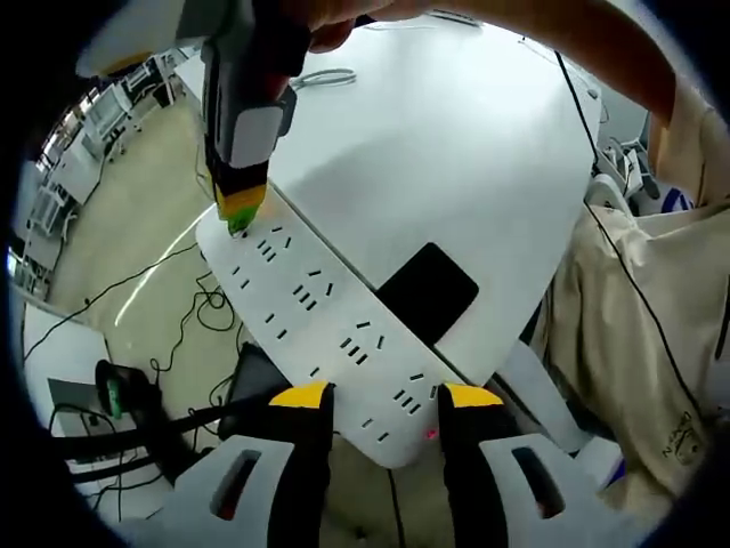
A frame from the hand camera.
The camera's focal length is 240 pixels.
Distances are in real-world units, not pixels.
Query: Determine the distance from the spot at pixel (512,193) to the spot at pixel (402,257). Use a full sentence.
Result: From the spot at pixel (512,193) to the spot at pixel (402,257) it is 130 millimetres.
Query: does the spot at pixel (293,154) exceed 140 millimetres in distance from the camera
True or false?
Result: true
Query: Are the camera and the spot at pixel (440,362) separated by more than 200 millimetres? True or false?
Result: false
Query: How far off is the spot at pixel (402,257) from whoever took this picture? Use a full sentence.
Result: As far as I can tell, the spot at pixel (402,257) is 160 millimetres from the camera.
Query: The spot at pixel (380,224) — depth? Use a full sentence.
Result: The spot at pixel (380,224) lies at roughly 167 millimetres from the camera.
